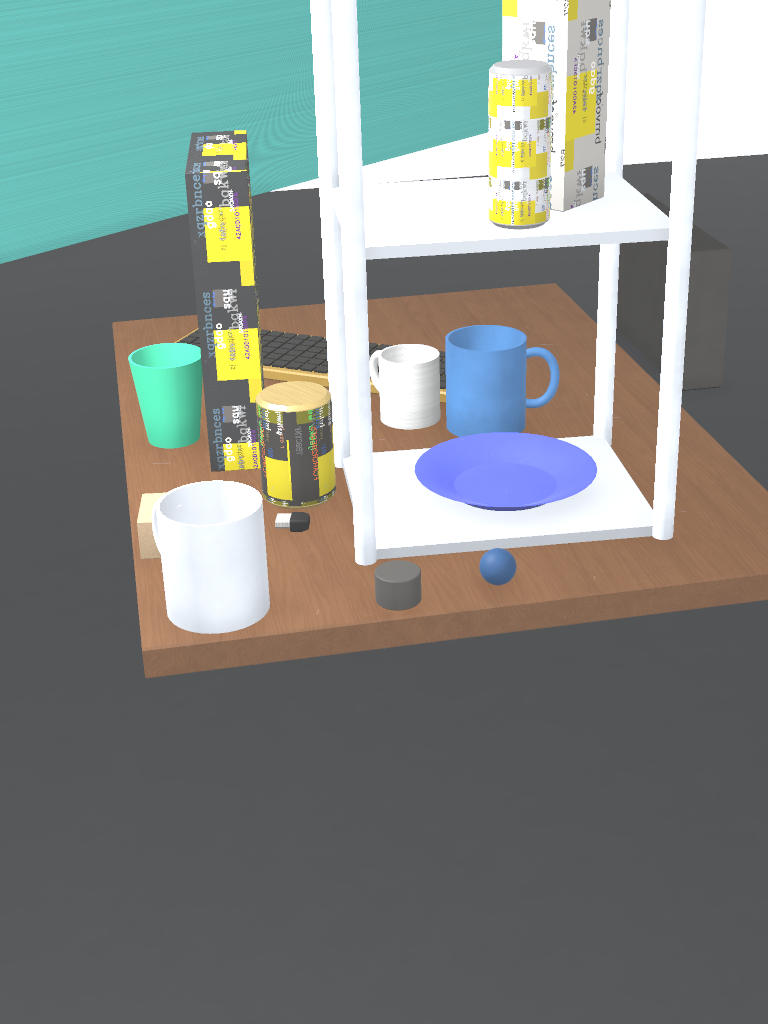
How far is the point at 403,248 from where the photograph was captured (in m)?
1.241

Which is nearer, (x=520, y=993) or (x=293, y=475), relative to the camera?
(x=293, y=475)

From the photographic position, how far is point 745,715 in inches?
98.39

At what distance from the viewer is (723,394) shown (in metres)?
3.807

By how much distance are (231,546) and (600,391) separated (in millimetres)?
508

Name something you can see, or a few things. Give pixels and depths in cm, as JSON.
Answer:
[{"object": "mug", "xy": [212, 556], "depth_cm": 122.1}, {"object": "plate", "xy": [505, 470], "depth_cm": 150.0}]

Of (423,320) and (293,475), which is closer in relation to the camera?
(293,475)

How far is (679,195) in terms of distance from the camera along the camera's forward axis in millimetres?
1243

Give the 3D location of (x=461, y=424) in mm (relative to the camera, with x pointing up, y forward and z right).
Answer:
(95, 1609, 84)

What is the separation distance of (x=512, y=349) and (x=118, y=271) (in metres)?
3.598

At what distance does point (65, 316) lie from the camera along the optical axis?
454.3 centimetres

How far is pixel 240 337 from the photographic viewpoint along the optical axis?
149.2cm

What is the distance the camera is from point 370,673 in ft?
8.704

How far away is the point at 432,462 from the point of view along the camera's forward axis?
1492 millimetres

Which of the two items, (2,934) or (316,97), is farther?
(2,934)

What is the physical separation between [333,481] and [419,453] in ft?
0.396

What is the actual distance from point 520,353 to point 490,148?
1.169 ft

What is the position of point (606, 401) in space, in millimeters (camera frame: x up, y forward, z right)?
(116, 1558, 234)
